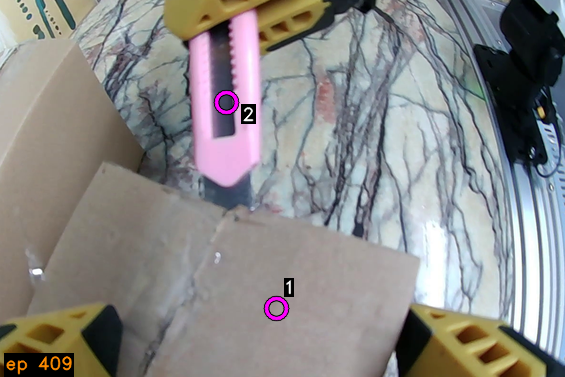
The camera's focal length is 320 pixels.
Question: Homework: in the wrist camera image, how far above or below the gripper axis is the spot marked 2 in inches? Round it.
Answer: Move 2 inches up.

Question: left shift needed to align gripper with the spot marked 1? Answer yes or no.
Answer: no

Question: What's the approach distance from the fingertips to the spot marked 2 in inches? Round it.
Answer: Still 2 inches.

